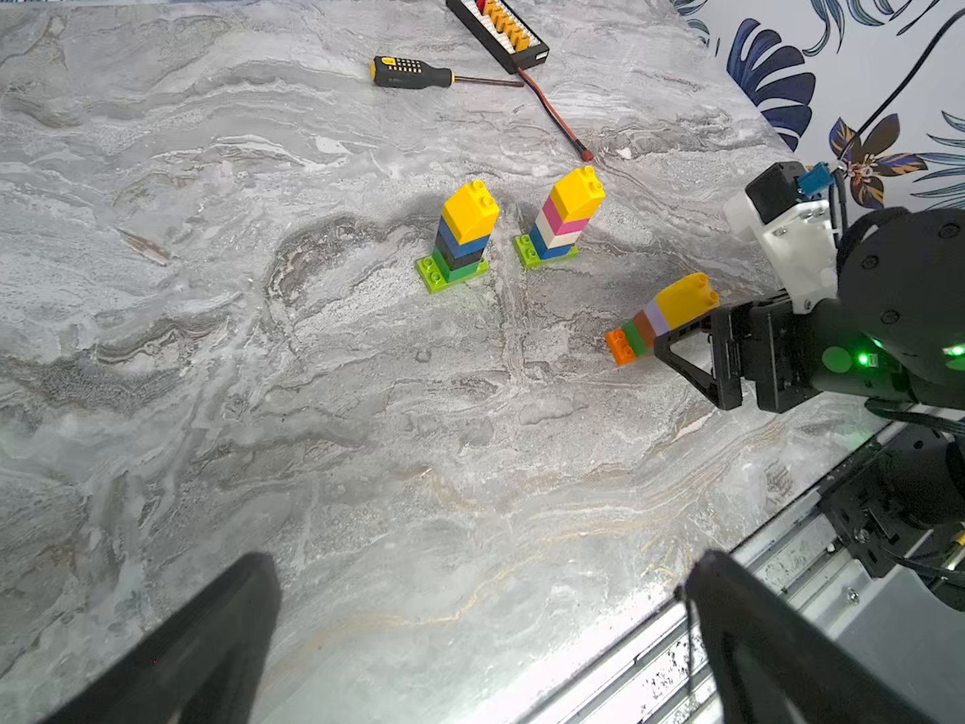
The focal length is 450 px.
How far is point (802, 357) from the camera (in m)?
0.29
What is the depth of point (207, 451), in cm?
31.7
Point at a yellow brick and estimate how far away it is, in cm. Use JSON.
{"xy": [472, 209], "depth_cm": 35.1}
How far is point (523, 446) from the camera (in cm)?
37.4
